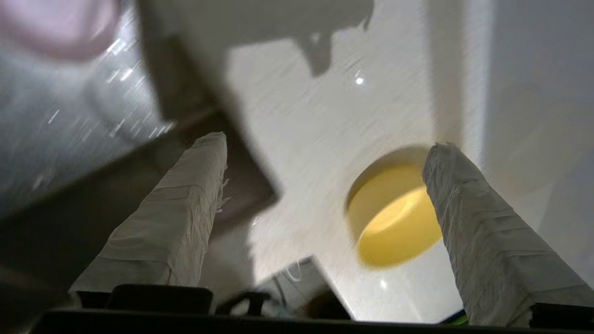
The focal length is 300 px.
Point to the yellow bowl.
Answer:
(394, 218)

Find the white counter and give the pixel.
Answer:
(325, 92)

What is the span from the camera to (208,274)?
13.56 inches
